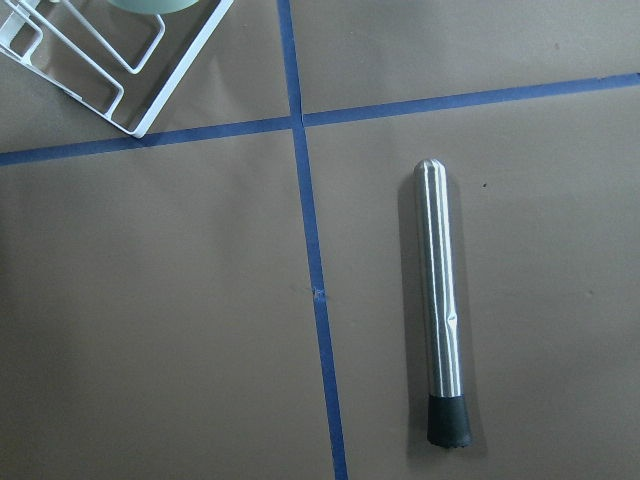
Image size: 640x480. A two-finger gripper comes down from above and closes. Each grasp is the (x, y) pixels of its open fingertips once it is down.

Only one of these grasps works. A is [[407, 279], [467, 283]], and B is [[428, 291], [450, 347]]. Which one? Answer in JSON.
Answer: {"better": "A", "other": "too_narrow"}

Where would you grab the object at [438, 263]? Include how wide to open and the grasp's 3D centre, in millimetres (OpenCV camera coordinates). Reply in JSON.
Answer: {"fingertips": [[409, 321], [469, 316]], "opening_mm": 45, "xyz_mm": [90, 58, 353]}

